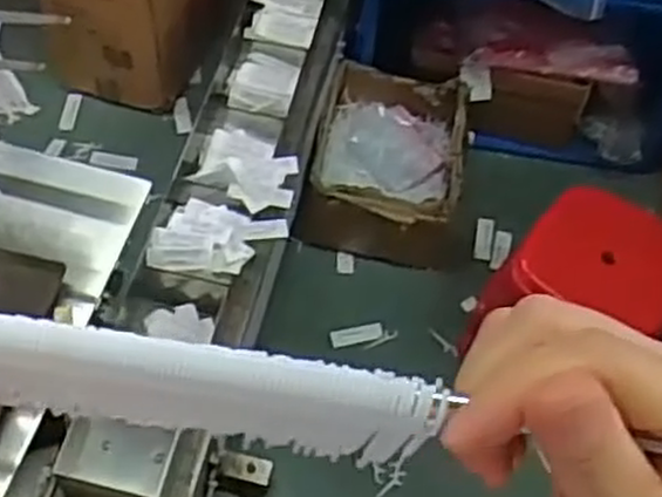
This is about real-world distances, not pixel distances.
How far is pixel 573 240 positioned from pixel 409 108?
49.6 centimetres

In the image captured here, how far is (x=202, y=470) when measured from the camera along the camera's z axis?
1179mm

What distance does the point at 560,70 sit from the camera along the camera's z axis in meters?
1.691

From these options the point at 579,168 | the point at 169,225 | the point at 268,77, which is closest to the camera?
the point at 169,225

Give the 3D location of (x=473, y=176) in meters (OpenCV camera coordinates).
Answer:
(0.278, -0.140, 1.744)

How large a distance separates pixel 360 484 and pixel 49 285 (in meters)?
1.062

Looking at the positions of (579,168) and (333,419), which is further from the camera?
(579,168)

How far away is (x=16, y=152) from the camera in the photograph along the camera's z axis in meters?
0.481

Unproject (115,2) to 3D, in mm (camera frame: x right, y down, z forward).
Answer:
(-405, -462, 1665)

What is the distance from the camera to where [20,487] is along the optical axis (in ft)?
3.622

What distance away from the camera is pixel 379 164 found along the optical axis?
168.3cm

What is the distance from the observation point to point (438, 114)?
66.45 inches

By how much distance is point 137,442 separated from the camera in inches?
45.09

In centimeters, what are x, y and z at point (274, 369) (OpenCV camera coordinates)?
(-2.1, 4.5, 32.7)

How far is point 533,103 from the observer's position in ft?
5.698

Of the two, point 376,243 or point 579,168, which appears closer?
point 376,243

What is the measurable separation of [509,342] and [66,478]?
95.6 cm

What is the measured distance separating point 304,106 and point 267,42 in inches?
4.74

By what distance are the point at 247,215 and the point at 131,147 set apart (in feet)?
2.308

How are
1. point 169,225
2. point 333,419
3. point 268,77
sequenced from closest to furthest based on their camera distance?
1. point 333,419
2. point 169,225
3. point 268,77

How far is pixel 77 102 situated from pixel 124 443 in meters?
0.939

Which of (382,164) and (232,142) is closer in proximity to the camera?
(232,142)

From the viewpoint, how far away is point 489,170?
1.741 m
